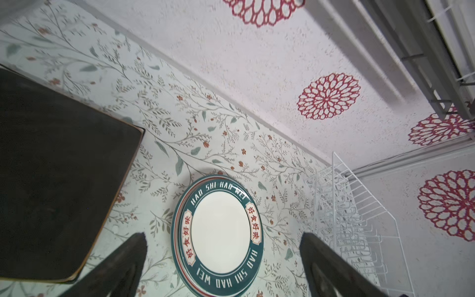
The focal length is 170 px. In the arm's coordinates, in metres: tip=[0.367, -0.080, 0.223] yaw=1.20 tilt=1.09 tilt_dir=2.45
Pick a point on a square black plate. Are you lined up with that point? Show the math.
Square black plate: at (57, 180)
Spot straight below the gripper: (146, 250)
Gap right in the image ≈ -0.129 m
Gap up in the image ≈ 0.071 m
Image right, in the arm's axes = (cos(yaw), sin(yaw)) = (cos(1.20), sin(1.20)) = (0.362, 0.932)
Image up, in the arm's axes = (-sin(yaw), cos(yaw)) = (-0.932, 0.362)
Move = gap right × image right + gap up × image up = -0.129 × (0.362, 0.932) + 0.071 × (-0.932, 0.362) = (-0.113, -0.095) m
Goal = tip + move = (0.367, -0.080) + (-0.113, -0.095) = (0.254, -0.175) m
Distance to move = √((-0.113)² + (-0.095)²) = 0.148 m
Lined up (within 0.02 m)? 0.148 ≥ 0.02, so no
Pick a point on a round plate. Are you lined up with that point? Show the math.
Round plate: at (221, 236)
Spot straight below the gripper: (146, 250)
Gap right in the image ≈ 0.136 m
Gap up in the image ≈ 0.021 m
Image right, in the arm's axes = (cos(yaw), sin(yaw)) = (cos(1.20), sin(1.20)) = (0.362, 0.932)
Image up, in the arm's axes = (-sin(yaw), cos(yaw)) = (-0.932, 0.362)
Move = gap right × image right + gap up × image up = 0.136 × (0.362, 0.932) + 0.021 × (-0.932, 0.362) = (0.030, 0.134) m
Goal = tip + move = (0.367, -0.080) + (0.030, 0.134) = (0.397, 0.054) m
Distance to move = √(0.030² + 0.134²) = 0.137 m
Lined up (within 0.02 m)? 0.137 ≥ 0.02, so no
